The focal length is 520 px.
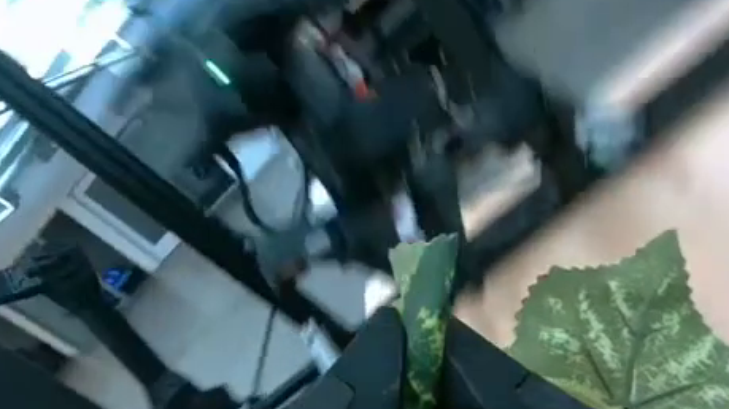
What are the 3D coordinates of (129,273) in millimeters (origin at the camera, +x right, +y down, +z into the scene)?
(-2669, 787, 5726)

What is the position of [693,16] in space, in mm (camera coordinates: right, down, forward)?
(409, -233, 656)

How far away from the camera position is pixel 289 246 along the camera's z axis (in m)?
0.30

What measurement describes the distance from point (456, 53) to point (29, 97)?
1.455ft

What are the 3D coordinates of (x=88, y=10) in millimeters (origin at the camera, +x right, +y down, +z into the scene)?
(-2302, -1613, 4323)

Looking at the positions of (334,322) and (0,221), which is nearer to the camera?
(334,322)

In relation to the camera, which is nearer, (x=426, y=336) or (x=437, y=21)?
(x=426, y=336)

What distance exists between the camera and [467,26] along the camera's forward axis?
54.2cm

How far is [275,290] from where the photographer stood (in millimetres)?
616

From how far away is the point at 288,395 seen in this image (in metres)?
0.75

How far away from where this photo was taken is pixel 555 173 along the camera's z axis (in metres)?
0.60

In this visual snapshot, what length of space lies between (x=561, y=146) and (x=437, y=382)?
548mm

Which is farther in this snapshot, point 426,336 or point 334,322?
point 334,322

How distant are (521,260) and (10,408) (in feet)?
6.98

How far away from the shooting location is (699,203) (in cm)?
46.5

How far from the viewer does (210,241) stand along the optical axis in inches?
23.41

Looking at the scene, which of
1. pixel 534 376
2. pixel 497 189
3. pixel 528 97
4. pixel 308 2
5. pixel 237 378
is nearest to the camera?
pixel 534 376

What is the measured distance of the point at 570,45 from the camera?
294.2cm

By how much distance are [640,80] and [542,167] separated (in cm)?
16.1

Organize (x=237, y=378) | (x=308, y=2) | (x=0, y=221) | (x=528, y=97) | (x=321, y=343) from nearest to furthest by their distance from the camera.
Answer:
(x=308, y=2)
(x=528, y=97)
(x=321, y=343)
(x=237, y=378)
(x=0, y=221)

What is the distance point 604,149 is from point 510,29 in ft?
11.67

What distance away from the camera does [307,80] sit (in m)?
0.33

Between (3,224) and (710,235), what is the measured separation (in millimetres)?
6062
